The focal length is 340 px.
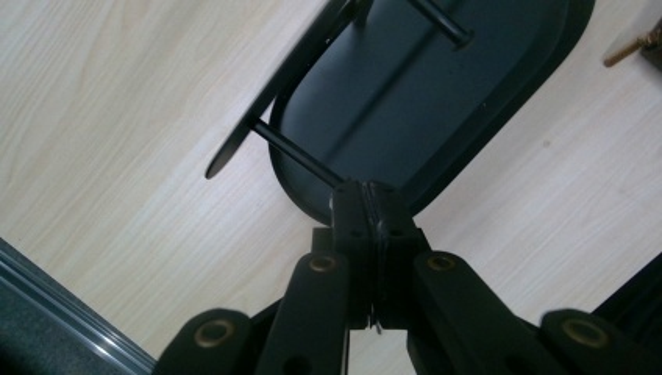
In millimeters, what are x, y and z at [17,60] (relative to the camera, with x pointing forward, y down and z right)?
(286, -108, -266)

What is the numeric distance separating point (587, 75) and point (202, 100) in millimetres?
329

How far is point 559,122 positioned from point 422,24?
0.479ft

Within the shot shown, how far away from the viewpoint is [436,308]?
0.061m

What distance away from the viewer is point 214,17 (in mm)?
279

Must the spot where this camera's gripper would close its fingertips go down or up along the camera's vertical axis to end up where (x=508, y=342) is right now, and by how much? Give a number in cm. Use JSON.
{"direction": "down", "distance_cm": 1.6}

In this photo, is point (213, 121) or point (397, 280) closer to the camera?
point (397, 280)

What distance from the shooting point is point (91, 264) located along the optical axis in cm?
31.9

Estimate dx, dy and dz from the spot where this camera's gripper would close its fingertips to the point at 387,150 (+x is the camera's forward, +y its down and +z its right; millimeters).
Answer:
(182, -40, 40)

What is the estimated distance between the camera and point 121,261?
0.318m

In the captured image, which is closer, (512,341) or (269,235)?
(512,341)

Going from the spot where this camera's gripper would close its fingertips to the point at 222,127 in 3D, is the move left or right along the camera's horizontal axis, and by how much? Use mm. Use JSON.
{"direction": "left", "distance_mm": 104}

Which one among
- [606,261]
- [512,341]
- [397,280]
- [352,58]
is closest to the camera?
[512,341]

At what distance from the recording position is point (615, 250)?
0.308 m

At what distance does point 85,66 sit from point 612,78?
0.448 meters

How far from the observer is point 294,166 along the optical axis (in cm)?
29.8

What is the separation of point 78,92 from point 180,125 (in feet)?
0.299

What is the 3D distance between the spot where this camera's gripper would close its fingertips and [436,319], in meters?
0.056

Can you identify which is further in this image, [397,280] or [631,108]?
[631,108]

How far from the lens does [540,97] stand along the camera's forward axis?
0.287 m

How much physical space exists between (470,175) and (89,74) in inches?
13.45

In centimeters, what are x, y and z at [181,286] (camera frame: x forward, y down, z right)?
(32.1, 9.4, -14.2)

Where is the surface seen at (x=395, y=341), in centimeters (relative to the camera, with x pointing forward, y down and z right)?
(32.7, 14.9, 6.2)

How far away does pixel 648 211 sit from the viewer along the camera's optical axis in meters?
0.302

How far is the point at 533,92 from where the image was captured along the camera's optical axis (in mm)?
286

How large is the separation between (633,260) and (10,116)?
0.573m

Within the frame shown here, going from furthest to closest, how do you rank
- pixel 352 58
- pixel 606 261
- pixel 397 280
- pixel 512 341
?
pixel 606 261
pixel 352 58
pixel 397 280
pixel 512 341
